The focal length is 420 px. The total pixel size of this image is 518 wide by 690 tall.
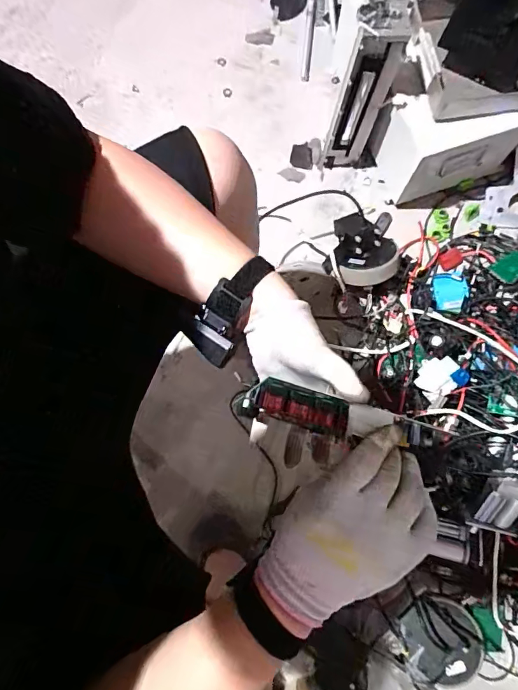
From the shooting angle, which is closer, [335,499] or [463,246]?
[335,499]

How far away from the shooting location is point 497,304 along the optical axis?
0.885m

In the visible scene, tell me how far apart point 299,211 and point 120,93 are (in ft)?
1.893

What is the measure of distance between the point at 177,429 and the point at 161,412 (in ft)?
0.179

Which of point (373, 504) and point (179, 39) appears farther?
point (179, 39)

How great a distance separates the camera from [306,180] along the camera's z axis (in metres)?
1.031

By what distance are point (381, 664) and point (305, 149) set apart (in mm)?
1105

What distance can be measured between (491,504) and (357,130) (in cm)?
80.0

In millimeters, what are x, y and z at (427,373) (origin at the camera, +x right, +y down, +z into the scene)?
(332, 57, 822)

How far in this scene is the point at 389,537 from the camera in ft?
0.923

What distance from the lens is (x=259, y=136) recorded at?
1053 mm

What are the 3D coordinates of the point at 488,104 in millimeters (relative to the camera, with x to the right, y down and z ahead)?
(442, -463, 818)

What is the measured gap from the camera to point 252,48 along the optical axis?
43.69 inches

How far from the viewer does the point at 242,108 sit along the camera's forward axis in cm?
107.8

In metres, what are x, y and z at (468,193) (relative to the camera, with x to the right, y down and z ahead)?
(0.495, -0.359, 0.998)

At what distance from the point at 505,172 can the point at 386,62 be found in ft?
1.531

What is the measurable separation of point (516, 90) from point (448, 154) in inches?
6.95

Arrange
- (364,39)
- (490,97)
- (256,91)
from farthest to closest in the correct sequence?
(256,91) → (490,97) → (364,39)

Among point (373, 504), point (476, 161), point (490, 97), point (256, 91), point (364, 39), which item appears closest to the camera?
point (373, 504)

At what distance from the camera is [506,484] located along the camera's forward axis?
2.287 ft

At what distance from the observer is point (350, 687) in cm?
72.2

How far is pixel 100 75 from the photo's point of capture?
1.123 m
